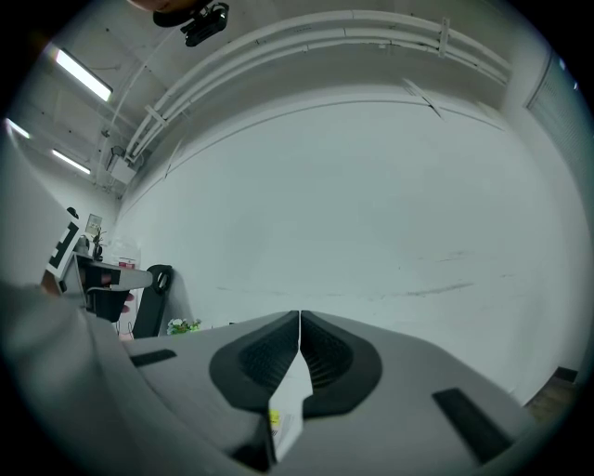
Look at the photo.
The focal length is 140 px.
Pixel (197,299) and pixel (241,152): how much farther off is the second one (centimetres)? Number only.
20.0
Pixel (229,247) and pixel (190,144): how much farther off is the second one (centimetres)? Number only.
62.4
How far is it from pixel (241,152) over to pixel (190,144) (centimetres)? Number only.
116.5
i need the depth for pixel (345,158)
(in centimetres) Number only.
55.1
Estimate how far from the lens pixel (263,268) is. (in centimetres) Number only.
52.0
